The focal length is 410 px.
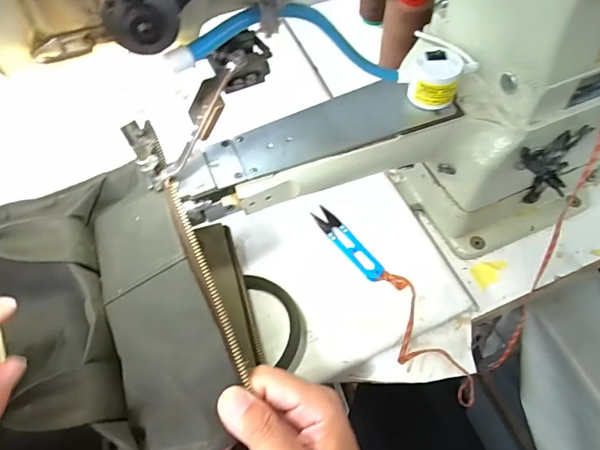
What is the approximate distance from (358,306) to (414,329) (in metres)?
0.054

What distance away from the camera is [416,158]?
0.338 metres

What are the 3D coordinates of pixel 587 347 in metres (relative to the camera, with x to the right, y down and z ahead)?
(0.389, 0.166, 0.536)

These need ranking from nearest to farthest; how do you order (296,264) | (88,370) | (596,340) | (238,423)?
(238,423) → (88,370) → (296,264) → (596,340)

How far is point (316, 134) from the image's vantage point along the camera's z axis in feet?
1.020

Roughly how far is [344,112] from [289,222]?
148 mm

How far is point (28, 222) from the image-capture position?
0.293 meters

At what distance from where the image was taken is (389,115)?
0.313 meters

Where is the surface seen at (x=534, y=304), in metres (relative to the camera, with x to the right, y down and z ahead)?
(0.341, 0.116, 0.581)

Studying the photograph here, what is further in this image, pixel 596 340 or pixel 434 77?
pixel 596 340

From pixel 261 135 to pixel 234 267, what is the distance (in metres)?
0.136

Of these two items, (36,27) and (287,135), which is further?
(287,135)

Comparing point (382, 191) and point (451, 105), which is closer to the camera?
point (451, 105)

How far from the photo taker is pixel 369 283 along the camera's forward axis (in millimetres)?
383

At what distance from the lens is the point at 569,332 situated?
55.4 cm

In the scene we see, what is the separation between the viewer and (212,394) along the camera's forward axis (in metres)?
0.260

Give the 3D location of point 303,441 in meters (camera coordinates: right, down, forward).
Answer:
(0.003, 0.136, 0.259)

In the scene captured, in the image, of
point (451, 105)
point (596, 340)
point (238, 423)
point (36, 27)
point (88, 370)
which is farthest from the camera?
point (596, 340)

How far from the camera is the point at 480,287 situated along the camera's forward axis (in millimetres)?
401

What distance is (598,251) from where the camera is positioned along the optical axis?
40.4cm

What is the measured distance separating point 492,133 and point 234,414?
0.878 feet

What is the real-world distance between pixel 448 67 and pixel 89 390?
1.072 ft

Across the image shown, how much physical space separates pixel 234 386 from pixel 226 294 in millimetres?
124
